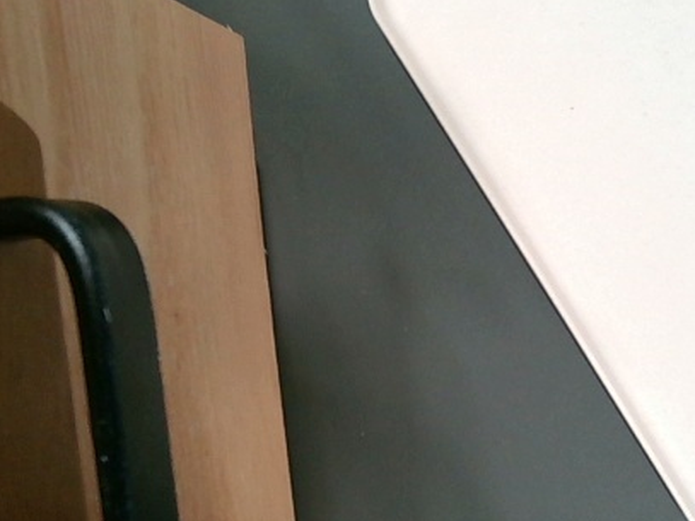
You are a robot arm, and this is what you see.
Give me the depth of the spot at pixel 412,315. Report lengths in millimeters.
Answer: 385
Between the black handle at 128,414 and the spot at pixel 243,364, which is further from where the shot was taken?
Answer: spot at pixel 243,364
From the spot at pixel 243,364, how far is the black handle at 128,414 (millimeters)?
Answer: 117
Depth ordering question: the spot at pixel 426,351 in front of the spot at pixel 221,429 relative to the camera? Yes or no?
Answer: no
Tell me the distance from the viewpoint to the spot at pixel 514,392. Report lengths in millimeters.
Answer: 360
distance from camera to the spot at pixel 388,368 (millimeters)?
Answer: 393
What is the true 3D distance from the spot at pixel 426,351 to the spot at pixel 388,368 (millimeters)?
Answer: 27
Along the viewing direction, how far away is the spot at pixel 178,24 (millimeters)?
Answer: 237
